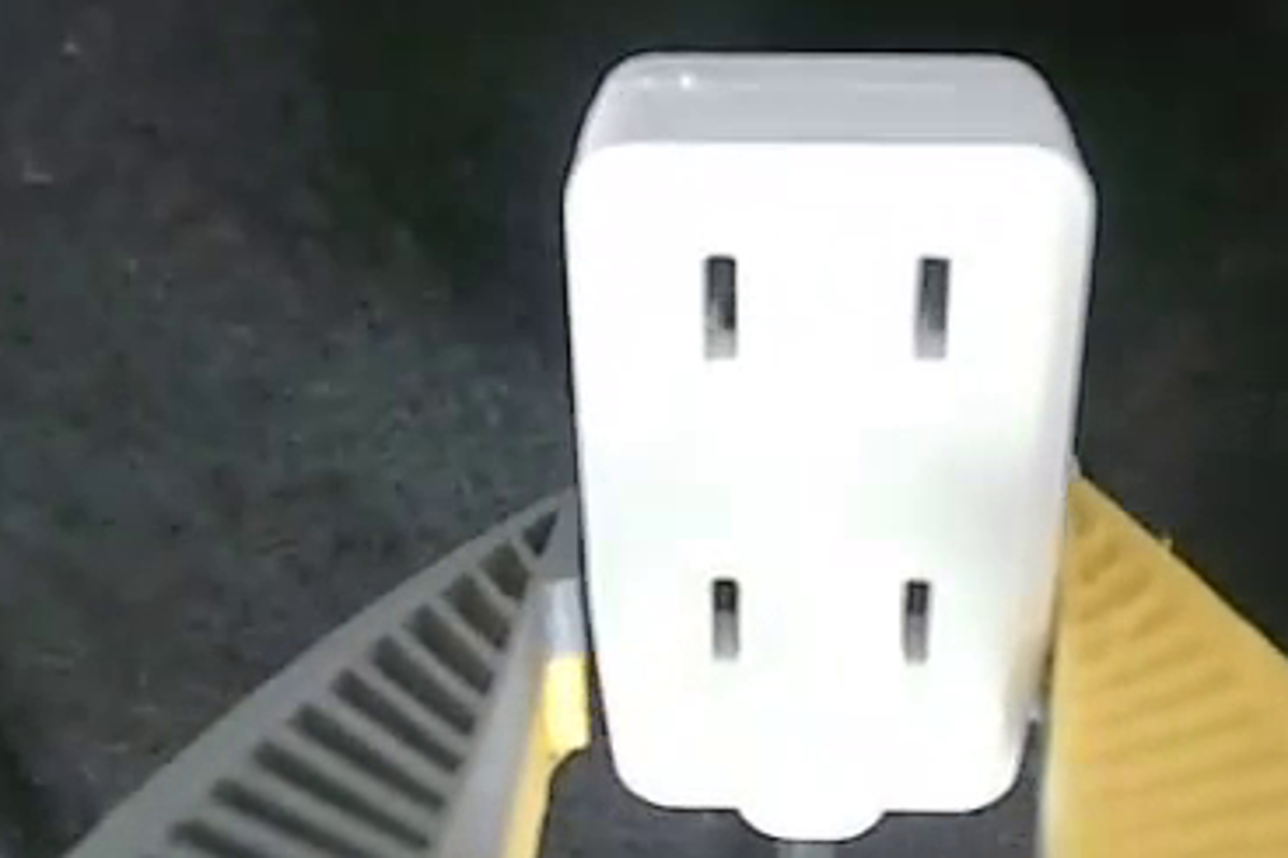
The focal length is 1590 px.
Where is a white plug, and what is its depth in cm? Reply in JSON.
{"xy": [827, 253], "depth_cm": 9.8}
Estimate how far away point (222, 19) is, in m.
0.120
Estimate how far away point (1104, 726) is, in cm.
9.9
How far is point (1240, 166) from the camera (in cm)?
12.5
